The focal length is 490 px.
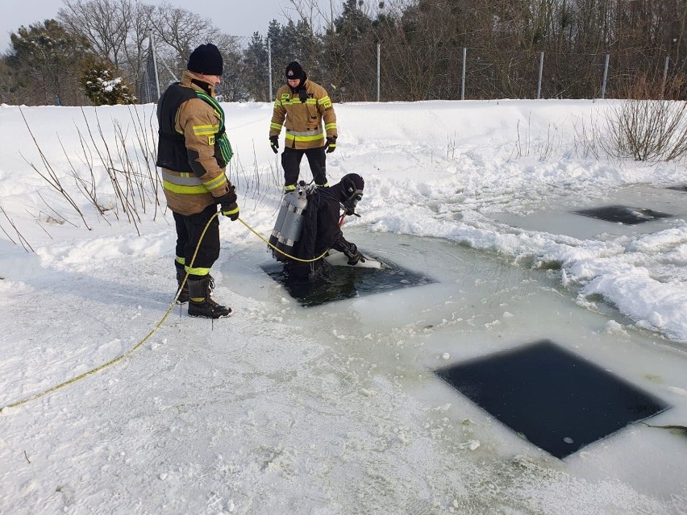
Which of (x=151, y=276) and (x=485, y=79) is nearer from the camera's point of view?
(x=151, y=276)

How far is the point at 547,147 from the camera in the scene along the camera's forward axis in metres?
9.62

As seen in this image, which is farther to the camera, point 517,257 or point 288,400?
point 517,257

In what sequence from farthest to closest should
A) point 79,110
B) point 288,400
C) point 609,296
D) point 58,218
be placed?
point 79,110
point 58,218
point 609,296
point 288,400

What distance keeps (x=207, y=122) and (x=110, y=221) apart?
3129 millimetres

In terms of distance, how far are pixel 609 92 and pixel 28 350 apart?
19.2 meters

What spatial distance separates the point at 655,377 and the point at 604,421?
2.03ft

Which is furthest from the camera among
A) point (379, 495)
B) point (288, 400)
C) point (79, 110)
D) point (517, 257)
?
point (79, 110)

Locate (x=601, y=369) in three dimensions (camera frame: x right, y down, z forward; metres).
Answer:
(1.52, 0.66, 2.90)

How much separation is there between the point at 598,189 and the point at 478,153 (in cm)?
233

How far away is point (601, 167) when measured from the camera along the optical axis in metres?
8.71

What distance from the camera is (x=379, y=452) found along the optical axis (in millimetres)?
2240

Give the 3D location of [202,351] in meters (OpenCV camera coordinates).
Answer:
(-0.88, 0.59, 3.11)

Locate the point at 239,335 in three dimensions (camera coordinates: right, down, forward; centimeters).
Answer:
(-69, 52, 331)

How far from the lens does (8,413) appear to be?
2.46 m

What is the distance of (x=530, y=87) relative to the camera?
17141 millimetres

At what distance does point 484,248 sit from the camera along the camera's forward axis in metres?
4.93

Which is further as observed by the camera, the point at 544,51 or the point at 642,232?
the point at 544,51

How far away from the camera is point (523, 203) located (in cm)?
680

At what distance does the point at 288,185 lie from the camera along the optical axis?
5.90 meters

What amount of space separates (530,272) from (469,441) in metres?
2.39

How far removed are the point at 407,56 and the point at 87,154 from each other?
41.4 ft

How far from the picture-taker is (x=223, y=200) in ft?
10.4
